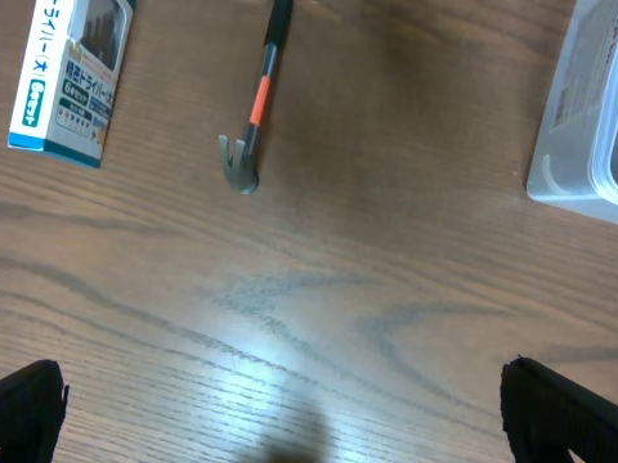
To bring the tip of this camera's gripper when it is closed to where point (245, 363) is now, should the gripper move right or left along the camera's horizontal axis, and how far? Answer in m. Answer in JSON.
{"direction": "left", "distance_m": 0.042}

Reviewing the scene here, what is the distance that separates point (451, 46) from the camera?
308 mm

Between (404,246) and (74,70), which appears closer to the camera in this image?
(74,70)

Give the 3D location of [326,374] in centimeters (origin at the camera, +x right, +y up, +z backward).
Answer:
(1.2, -10.4, -30.3)

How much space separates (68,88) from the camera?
9.66 inches

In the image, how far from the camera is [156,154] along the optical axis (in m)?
0.307

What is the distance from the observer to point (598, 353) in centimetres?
30.2

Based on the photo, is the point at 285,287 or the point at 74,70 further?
the point at 285,287

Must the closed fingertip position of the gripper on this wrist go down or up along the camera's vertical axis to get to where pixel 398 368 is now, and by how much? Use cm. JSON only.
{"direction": "down", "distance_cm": 6.5}

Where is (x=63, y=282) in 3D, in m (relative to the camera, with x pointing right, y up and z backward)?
(-0.184, -0.038, -0.306)

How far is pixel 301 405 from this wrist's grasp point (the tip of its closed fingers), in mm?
227

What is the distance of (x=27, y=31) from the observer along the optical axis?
0.310 m

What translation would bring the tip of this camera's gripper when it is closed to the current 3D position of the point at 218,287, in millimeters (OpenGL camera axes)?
(-62, -7, -210)

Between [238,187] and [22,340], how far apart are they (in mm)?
201

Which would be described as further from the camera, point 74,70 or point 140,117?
point 140,117

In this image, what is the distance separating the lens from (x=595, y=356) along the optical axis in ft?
0.990

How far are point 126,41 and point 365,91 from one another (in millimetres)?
183

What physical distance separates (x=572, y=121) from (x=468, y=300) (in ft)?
0.436

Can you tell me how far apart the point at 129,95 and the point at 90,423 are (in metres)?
0.247

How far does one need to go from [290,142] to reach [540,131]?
17.9cm

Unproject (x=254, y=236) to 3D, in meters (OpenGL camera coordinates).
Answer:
(-0.040, -0.003, -0.306)

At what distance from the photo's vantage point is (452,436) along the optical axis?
0.302m

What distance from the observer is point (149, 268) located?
30.5 cm

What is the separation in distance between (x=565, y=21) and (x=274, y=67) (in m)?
0.214

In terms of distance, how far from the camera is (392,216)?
305 mm
